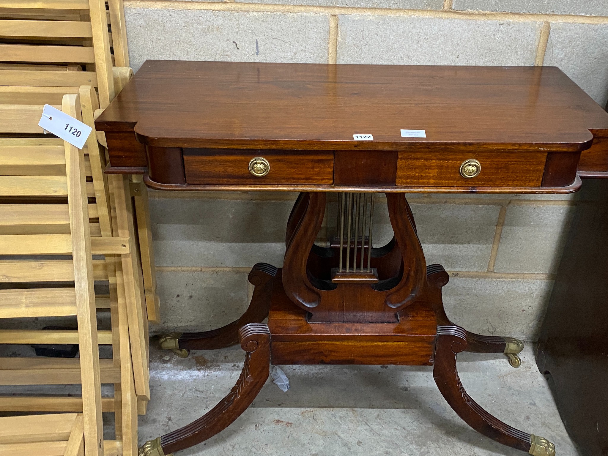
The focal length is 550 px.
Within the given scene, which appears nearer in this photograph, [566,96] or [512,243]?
[566,96]

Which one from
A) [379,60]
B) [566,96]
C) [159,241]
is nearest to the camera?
[566,96]

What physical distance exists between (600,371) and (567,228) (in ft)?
1.54

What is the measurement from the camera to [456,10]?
146cm

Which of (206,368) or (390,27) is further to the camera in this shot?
(206,368)

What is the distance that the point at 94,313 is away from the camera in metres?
1.19

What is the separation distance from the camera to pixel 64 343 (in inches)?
63.1

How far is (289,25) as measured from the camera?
1493mm

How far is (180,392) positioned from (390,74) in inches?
46.9

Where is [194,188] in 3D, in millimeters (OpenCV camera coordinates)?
(-219, -80, 1131)

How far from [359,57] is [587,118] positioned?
2.08 feet

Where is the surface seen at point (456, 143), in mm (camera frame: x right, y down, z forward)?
(292, -162, 1047)

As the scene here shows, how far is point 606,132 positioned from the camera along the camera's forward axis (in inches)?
43.3

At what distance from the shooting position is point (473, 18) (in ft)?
4.82

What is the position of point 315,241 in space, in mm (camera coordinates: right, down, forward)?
(36, 43, 1725)

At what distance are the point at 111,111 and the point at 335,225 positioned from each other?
0.81 meters

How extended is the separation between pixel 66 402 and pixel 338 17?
129cm

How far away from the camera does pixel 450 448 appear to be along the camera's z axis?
5.29 ft

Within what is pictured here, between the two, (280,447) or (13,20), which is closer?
(13,20)

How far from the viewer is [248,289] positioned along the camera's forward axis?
1915 mm

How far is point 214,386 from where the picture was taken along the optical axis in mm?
1850

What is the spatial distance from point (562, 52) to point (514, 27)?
0.16 m

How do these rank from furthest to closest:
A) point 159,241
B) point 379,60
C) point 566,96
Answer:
point 159,241
point 379,60
point 566,96
